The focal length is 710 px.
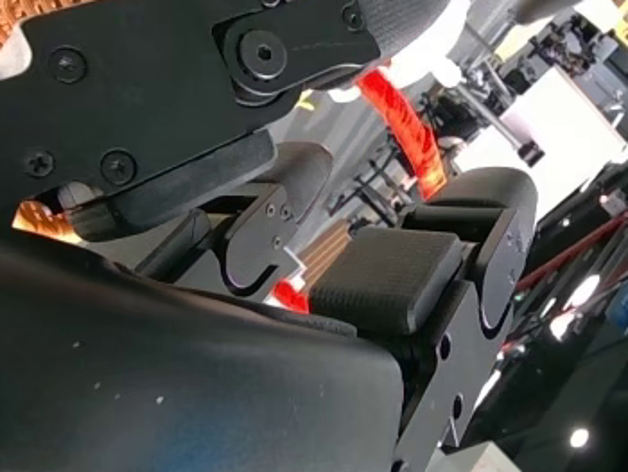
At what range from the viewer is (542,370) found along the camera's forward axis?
4647 millimetres

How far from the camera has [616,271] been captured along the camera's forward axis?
4603 millimetres

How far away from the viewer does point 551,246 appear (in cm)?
549.5

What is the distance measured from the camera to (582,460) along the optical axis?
3615mm

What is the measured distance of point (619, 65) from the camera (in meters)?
5.596

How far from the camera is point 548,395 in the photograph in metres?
4.361

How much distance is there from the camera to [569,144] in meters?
1.749

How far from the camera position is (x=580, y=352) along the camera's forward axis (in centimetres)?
448.5
